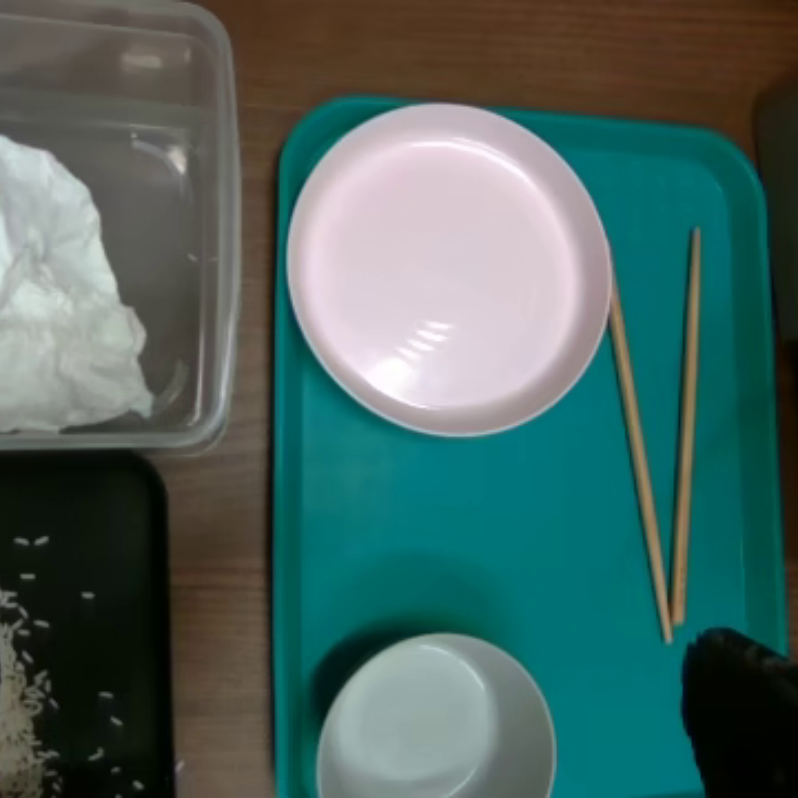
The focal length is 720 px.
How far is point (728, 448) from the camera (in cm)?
44.3
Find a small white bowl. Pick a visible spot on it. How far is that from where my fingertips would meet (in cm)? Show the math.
Where the fingertips would meet: pixel (336, 656), depth ≈ 9.5 cm
Small white bowl: pixel (437, 730), depth ≈ 39.0 cm
Forward = object depth - fingertip depth = 39.0 - 9.5 = 29.5 cm
Right of the fingertips ≈ 5.2 cm
Down from the fingertips ≈ 14.5 cm
Distance = √(forward² + right² + down²) = √(29.5² + 5.2² + 14.5²) = 33.3 cm
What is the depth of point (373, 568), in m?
0.396
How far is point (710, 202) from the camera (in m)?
0.456
